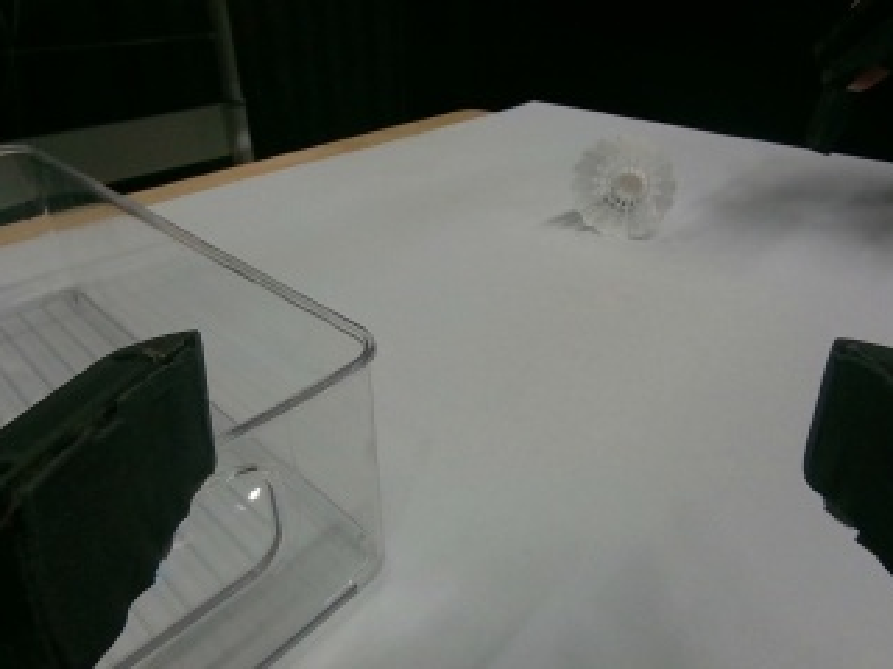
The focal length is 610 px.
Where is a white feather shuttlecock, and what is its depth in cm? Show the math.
Position in the image: (623, 185)
Edge pixels: (576, 178), (673, 193)
Size in pixels = sqrt((673 - 576)**2 + (193 - 178)**2) = 98 px
Physical size ~ 6.2 cm
Distance from the camera = focal length * physical size / size in pixels = 610 * 6.2 / 98 = 38.6 cm
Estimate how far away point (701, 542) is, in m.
0.191
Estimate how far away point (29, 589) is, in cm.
5.4
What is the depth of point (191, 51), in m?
1.460
